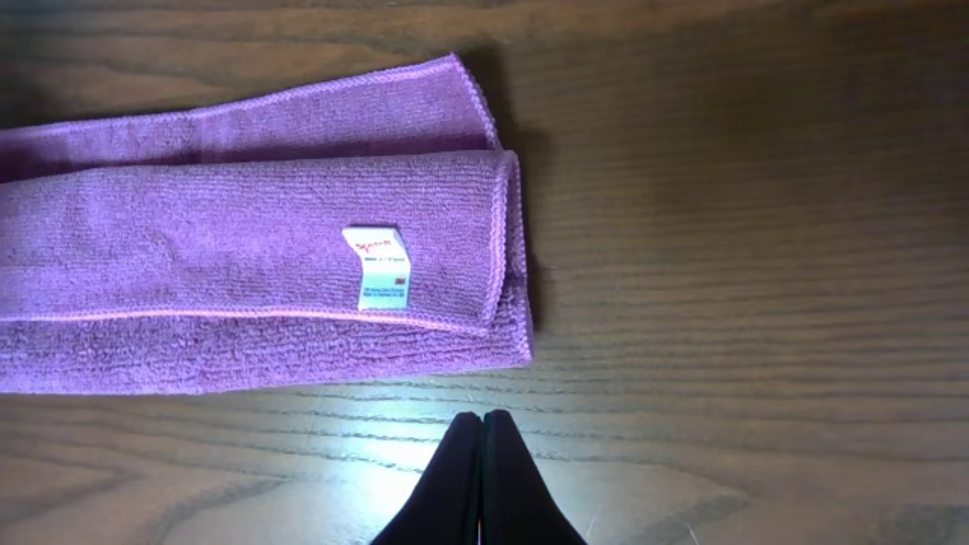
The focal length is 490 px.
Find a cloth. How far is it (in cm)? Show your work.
Pixel: (179, 262)
Endpoints: (244, 102), (268, 384)
Size in pixels = sqrt((268 - 244)^2 + (384 - 102)^2) = 283 px
Physical size: about 12.1 cm
Depth = focal length * physical size / size in pixels = 490 * 12.1 / 283 = 21.0 cm
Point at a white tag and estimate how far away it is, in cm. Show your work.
Pixel: (374, 242)
Endpoints: (372, 227), (389, 308)
Size in pixels = sqrt((389 - 372)^2 + (308 - 227)^2) = 83 px
Physical size: about 3.2 cm
Depth = focal length * physical size / size in pixels = 490 * 3.2 / 83 = 18.9 cm
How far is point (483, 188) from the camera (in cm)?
17.0
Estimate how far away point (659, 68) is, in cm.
18.6
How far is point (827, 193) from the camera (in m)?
0.18
